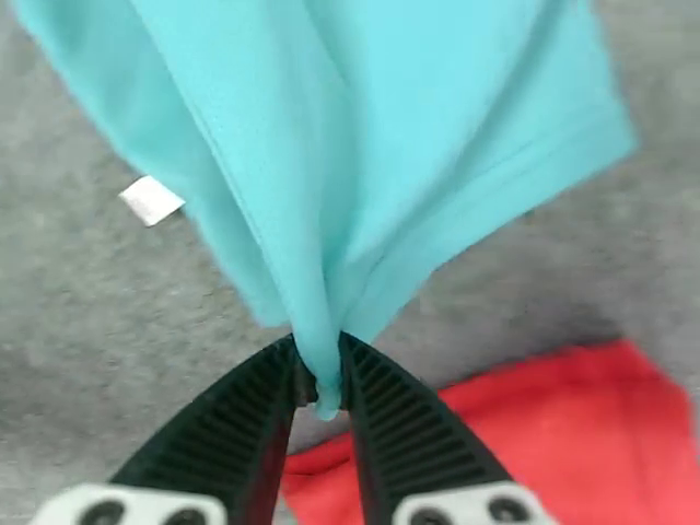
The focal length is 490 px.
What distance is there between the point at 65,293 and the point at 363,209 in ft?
0.376

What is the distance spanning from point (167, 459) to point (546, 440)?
0.157 metres

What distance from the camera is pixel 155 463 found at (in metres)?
0.082

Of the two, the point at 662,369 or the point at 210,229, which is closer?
the point at 210,229

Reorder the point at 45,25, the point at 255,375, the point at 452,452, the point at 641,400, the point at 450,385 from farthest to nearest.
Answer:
1. the point at 450,385
2. the point at 641,400
3. the point at 45,25
4. the point at 255,375
5. the point at 452,452

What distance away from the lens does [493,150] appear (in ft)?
0.536

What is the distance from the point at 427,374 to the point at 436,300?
0.036 m

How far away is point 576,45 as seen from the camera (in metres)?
0.154

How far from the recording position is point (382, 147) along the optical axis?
6.14 inches

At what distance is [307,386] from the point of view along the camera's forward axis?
4.78 inches

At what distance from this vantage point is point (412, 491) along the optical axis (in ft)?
0.267

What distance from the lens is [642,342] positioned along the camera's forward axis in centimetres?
21.2

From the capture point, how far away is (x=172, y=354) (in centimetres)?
19.5

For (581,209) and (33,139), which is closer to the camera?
(33,139)

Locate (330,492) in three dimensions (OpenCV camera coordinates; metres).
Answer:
(-0.013, 0.098, 0.210)

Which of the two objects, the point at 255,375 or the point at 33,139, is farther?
the point at 33,139

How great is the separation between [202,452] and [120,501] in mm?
17

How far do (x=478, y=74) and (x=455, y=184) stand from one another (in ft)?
0.113

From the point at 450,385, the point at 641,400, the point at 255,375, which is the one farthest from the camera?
the point at 450,385

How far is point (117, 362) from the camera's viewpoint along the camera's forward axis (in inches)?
7.65

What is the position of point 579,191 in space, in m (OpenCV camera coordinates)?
(0.081, -0.026, 0.183)

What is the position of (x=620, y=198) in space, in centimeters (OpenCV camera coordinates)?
(9.7, -2.4, 18.5)

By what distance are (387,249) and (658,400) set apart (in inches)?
4.46
